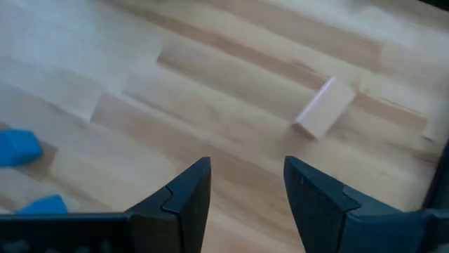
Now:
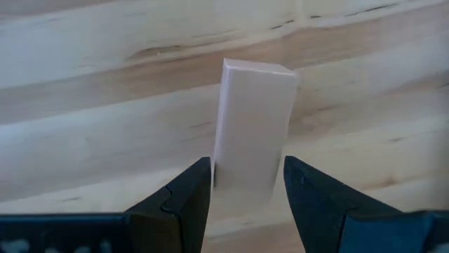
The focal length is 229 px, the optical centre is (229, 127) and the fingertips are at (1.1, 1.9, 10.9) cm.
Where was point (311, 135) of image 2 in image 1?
[342, 141]
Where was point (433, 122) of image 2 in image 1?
[406, 176]
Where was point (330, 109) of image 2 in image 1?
[357, 134]
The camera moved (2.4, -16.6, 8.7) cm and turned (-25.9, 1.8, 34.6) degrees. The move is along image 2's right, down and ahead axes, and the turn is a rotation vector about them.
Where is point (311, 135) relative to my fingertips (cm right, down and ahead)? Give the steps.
In image 1: (342, 141)
Lens distortion: small
Corrected for the turn = (342, 141) rotated by (25.9, -1.8, -34.6) degrees = (303, -38)
Parallax in y = -38 - 135 = -173 px
Pixels from centre = -38 - 127 = -165 px
Depth = (focal length * move down - pixels from centre * move ahead) / parallax = (229 * (-16.6) - (-165) * 8.7) / (-173) = (-3801.4 - (-1435.5)) / (-173) = -2365.9 / (-173) = 13.7 cm
Right of the camera = (x - centre x) * depth / focal length = (311 - 229) * 13.7 / 229 = 4.9 cm
Down from the camera = (y - centre y) * depth / focal length = (135 - 127) * 13.7 / 229 = 0.5 cm
From the fingertips = (right, down, depth) - fingertips = (4.9, 0.5, 13.7) - (1.1, 1.9, 10.9) = (3.8, -1.4, 2.8) cm
Between the fingers? no
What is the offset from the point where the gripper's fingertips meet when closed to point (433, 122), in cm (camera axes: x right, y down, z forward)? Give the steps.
In image 1: (406, 176)
Lens distortion: small
Corrected for the turn = (406, 176) rotated by (25.9, -1.8, -34.6) degrees = (378, -42)
Parallax in y = -42 - 122 = -164 px
Pixels from centre = -42 - 127 = -169 px
Depth = (focal length * move down - pixels from centre * move ahead) / parallax = (229 * (-16.6) - (-169) * 8.7) / (-164) = (-3801.4 - (-1470.3)) / (-164) = -2331.1 / (-164) = 14.2 cm
Right of the camera: about 12.9 cm
Down from the camera: about -0.3 cm
From the fingertips = (right, down, depth) - fingertips = (12.9, -0.3, 14.2) - (1.1, 1.9, 10.9) = (11.8, -2.2, 3.3) cm
Between the fingers? no
